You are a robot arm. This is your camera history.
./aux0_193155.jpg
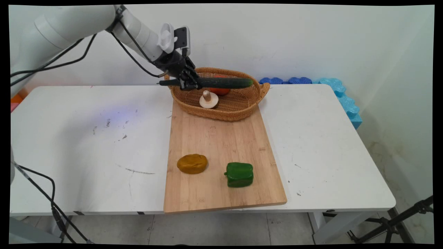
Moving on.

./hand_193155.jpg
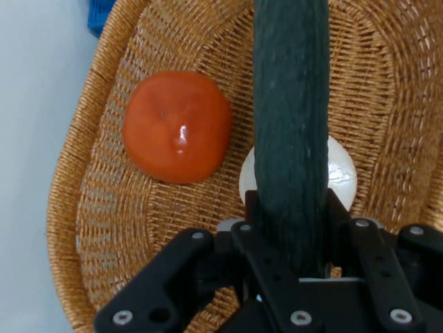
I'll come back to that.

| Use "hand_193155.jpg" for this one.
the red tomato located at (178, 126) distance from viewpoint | 29.7 cm |
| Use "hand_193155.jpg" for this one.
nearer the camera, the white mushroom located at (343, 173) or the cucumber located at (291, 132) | the cucumber |
